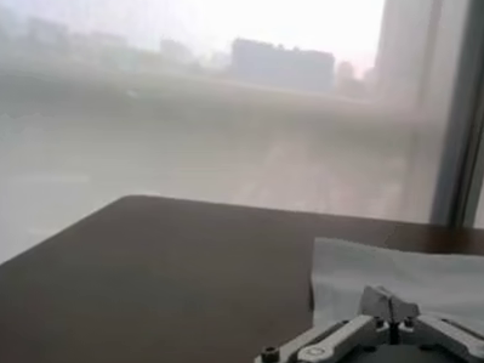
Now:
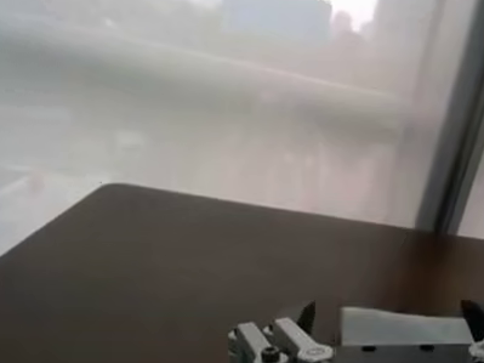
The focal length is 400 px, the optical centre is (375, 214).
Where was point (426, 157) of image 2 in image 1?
[434, 159]
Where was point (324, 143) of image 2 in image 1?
[340, 153]
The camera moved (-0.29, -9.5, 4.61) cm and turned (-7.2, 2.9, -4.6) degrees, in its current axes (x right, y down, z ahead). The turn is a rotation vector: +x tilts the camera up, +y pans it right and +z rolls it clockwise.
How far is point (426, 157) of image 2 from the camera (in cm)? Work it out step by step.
In image 1: (434, 159)
Lens distortion: small
With the camera's turn undone = (434, 159) rotated by (7.2, -2.9, 4.6) degrees = (421, 111)
Disparity in y = 111 - 157 = -46 px
Pixels from centre = 111 - 214 = -103 px
Depth = (focal length * move down - pixels from centre * move ahead) / disparity = (400 * (-9.5) - (-103) * 4.61) / (-46) = (-3800 - (-474.83)) / (-46) = -3325.17 / (-46) = 72.3 cm
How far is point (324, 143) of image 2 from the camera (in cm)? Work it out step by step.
In image 1: (340, 153)
Lens distortion: small
With the camera's turn undone = (340, 153) rotated by (7.2, -2.9, 4.6) degrees = (325, 96)
Disparity in y = 96 - 143 = -47 px
Pixels from centre = 96 - 214 = -118 px
Depth = (focal length * move down - pixels from centre * move ahead) / disparity = (400 * (-9.5) - (-118) * 4.61) / (-47) = (-3800 - (-543.98)) / (-47) = -3256.02 / (-47) = 69.3 cm
